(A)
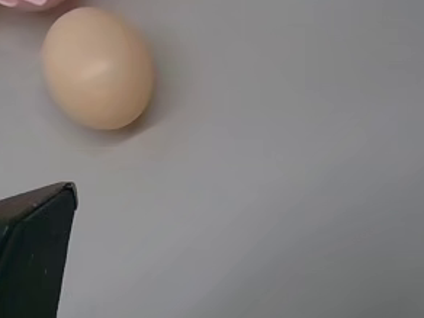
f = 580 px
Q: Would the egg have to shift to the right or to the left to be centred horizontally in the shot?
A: right
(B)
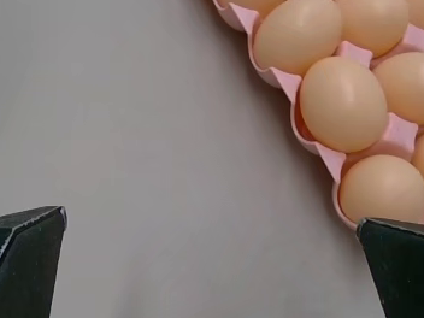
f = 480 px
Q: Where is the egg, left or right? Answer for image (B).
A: right
